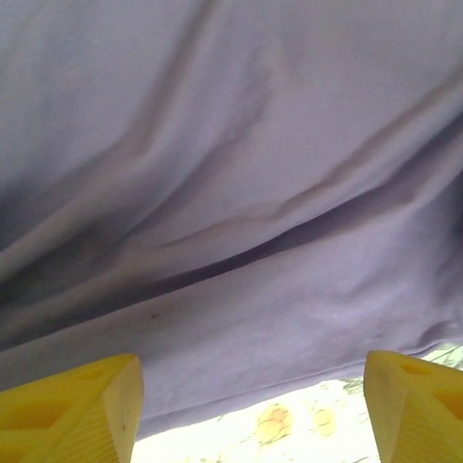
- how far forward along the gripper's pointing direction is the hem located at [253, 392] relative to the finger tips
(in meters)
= 0.059
